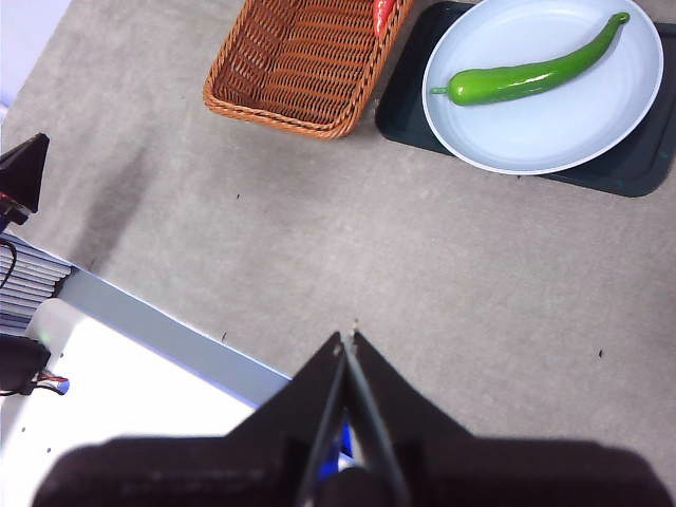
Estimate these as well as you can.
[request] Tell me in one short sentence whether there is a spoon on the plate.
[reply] No, there is no spoon on the plate.
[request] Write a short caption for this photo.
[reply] Green pepper beside a wicker basket
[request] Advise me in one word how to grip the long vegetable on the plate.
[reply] Gently
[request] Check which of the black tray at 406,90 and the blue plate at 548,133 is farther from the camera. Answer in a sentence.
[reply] Between the black tray at 406,90 and the blue plate at 548,133, the greater distance from the camera belongs to the black tray.
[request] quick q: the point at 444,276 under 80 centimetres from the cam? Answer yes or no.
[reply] yes
